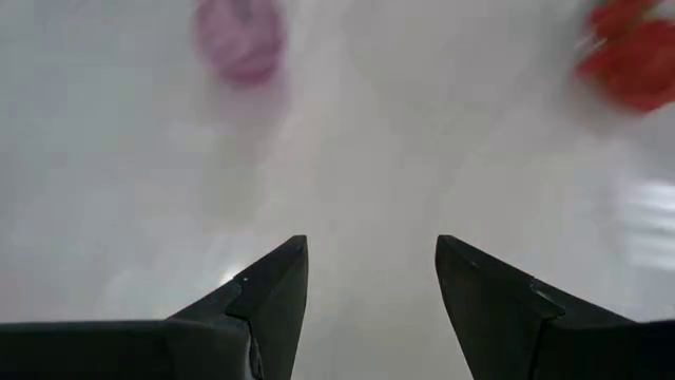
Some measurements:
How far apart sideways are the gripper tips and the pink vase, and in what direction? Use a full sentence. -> The side offset from the fingertips to the pink vase works out to 2.9 inches to the left.
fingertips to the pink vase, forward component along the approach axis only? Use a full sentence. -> To be level with the pink vase, the gripper must still advance 5.2 inches.
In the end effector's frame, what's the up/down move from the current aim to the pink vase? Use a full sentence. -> In the tool frame, the up-or-down offset from the tool line to the pink vase is 3.2 inches up.
